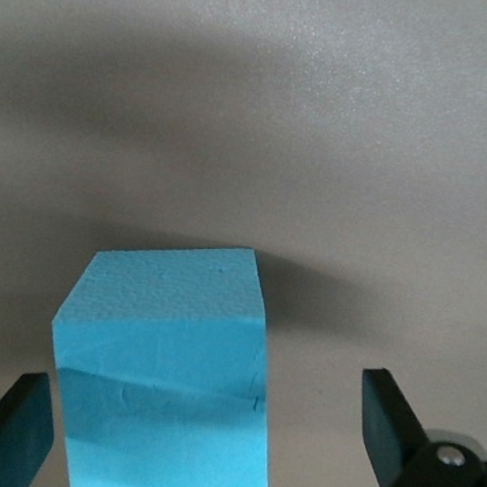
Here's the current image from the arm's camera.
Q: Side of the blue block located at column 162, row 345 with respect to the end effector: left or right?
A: left
